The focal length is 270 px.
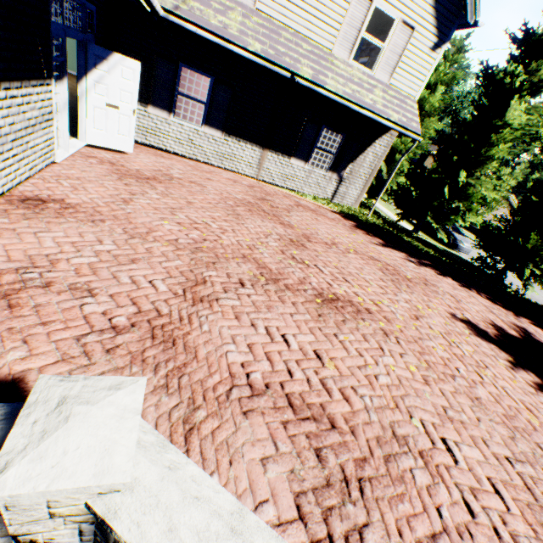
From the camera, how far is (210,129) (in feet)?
30.1

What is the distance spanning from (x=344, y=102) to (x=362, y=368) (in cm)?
807

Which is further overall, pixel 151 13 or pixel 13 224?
pixel 151 13

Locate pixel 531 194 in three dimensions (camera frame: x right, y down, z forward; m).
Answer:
(10.19, -3.01, 10.64)

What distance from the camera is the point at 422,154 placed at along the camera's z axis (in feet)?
169

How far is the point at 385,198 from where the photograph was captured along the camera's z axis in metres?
19.8

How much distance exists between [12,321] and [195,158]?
8330 mm

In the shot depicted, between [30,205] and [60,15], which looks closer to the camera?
[30,205]

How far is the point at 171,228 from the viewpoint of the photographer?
515 cm

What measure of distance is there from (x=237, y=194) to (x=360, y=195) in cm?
623

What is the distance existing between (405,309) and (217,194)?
5550 millimetres

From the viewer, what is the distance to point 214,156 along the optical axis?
9.73m

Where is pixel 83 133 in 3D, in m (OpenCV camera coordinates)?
(-4.85, -3.56, 7.01)

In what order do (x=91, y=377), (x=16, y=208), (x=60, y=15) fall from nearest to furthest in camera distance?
1. (x=91, y=377)
2. (x=16, y=208)
3. (x=60, y=15)

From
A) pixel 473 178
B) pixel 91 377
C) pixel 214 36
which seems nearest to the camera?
pixel 91 377

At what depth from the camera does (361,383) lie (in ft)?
10.7

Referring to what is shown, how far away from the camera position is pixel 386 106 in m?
9.16

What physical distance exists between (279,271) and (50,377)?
13.2ft

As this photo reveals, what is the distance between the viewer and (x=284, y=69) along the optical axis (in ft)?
25.2

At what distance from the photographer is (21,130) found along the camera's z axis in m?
4.34

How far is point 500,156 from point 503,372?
1329cm

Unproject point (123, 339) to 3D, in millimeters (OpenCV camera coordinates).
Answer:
(-1553, 716, 2848)
